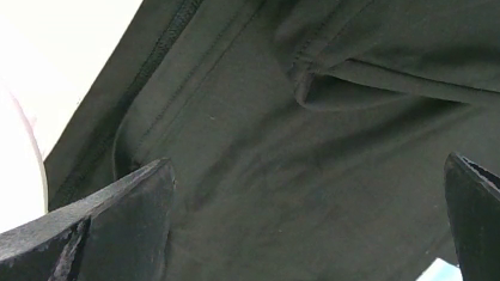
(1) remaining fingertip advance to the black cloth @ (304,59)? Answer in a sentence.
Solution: Counting only the direction the gripper points, the black cloth @ (304,59) is ahead of the jaw tips by 4.7cm.
